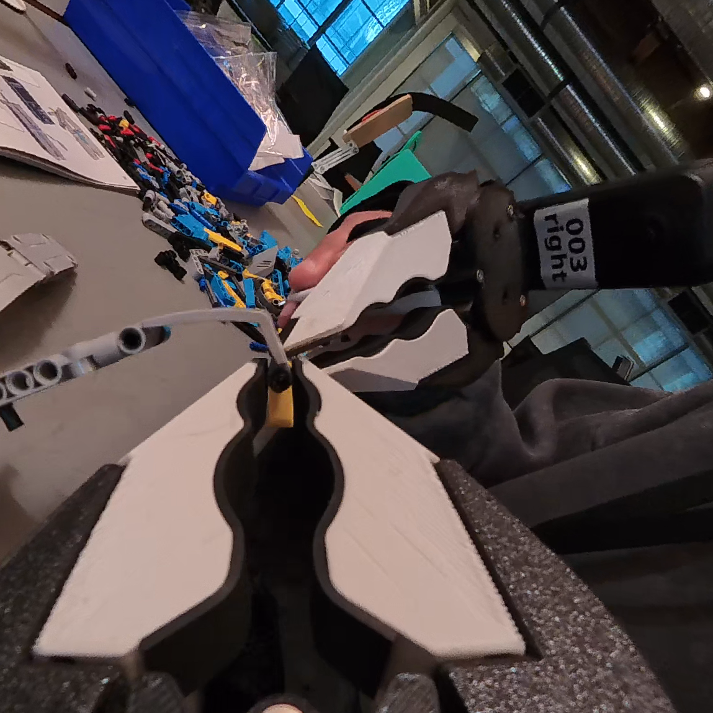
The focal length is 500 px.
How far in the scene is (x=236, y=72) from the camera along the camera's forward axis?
0.638 meters

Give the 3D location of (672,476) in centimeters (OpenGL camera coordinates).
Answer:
(17.0, -6.9, -29.6)

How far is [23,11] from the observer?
489 millimetres

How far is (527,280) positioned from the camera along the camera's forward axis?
275 millimetres

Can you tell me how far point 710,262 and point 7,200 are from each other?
1.112 feet

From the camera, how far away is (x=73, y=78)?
1.589 ft

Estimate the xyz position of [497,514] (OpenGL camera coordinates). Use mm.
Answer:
(23, -27, -85)

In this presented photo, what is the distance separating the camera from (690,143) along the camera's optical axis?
493.9cm

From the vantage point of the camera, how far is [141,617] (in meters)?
0.060

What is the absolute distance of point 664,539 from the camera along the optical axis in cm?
28.0

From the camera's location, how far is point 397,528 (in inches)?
3.15

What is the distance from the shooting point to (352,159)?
4163mm

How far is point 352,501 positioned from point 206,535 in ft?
0.084

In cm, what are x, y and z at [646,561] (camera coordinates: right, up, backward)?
(14.7, -10.9, -27.2)
